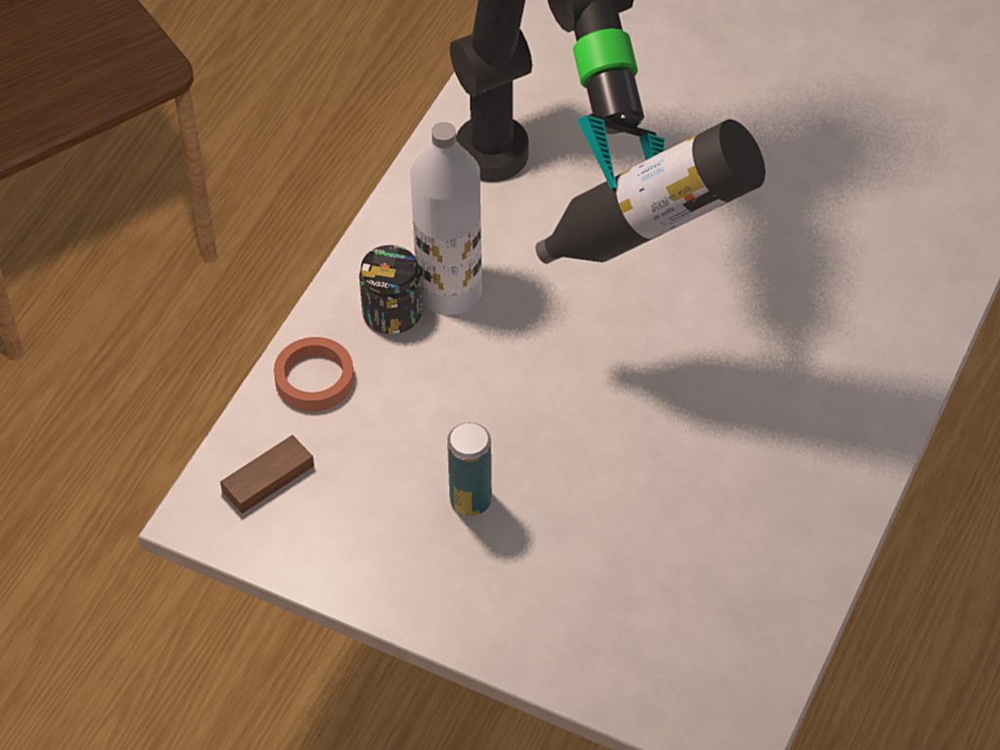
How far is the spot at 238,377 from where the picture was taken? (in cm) 393 cm.
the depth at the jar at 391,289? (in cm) 299 cm.
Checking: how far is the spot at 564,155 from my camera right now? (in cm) 325 cm.
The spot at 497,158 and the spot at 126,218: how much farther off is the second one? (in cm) 95 cm.
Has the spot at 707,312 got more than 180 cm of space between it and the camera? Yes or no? Yes.
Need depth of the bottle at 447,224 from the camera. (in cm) 293 cm.
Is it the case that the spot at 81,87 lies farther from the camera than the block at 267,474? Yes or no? Yes.
